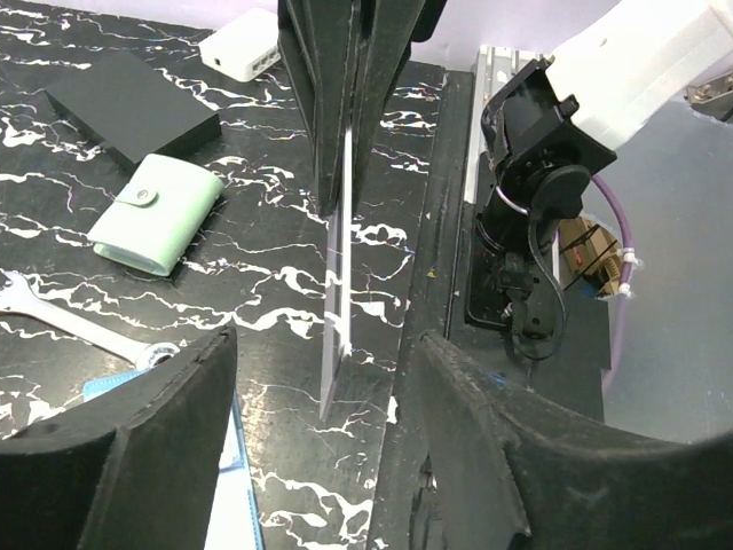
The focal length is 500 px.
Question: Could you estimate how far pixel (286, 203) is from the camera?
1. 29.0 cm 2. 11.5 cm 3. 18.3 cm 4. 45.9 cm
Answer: 4. 45.9 cm

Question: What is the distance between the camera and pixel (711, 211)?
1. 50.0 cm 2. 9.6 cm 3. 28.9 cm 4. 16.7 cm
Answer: 1. 50.0 cm

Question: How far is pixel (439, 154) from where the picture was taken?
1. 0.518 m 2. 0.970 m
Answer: 1. 0.518 m

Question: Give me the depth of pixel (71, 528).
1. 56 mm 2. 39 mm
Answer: 1. 56 mm

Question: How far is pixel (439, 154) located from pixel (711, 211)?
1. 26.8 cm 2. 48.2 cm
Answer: 1. 26.8 cm

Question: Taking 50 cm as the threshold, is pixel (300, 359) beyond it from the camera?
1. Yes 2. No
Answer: 2. No

